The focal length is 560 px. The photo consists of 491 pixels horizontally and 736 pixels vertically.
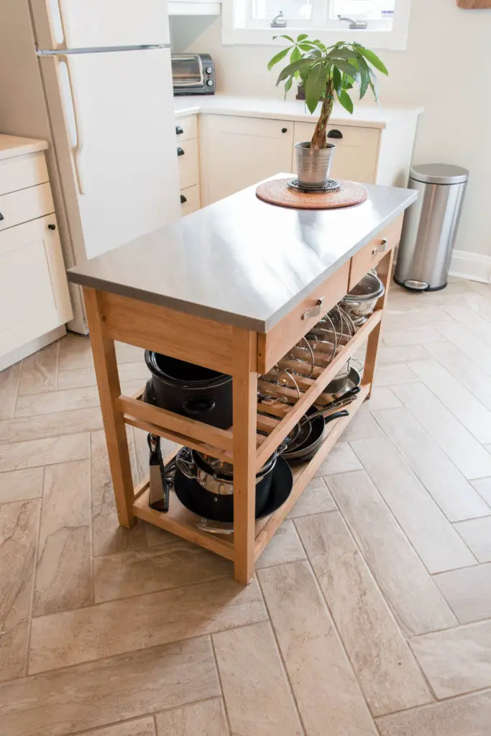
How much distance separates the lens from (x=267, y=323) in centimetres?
111

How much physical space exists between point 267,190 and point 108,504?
3.84 ft

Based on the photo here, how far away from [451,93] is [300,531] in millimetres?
2660

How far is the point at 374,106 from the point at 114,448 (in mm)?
2623

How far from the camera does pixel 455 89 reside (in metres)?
3.14

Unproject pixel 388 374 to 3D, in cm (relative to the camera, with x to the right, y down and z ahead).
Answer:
(65, 3, 258)

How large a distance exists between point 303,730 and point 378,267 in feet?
5.10

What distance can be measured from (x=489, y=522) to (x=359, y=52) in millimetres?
1489

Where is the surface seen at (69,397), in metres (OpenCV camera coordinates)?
(-0.75, 0.12, 2.39)

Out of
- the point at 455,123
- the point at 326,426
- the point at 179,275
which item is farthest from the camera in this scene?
the point at 455,123

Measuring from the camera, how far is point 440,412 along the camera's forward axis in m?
2.33

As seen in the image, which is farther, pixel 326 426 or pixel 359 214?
pixel 326 426

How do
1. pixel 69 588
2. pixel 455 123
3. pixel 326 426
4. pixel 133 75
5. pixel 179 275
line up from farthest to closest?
1. pixel 455 123
2. pixel 133 75
3. pixel 326 426
4. pixel 69 588
5. pixel 179 275

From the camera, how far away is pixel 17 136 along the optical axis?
2451 mm

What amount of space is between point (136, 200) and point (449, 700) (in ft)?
7.94

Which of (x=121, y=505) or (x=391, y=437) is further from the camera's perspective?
(x=391, y=437)

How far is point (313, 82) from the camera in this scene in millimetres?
1617

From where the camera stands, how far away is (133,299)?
4.27ft

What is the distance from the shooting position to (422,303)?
3236mm

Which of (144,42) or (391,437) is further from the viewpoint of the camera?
(144,42)

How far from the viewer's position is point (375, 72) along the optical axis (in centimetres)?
327

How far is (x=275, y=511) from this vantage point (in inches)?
66.6

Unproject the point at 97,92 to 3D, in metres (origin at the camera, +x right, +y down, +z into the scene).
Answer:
(-0.63, -1.18, 2.41)
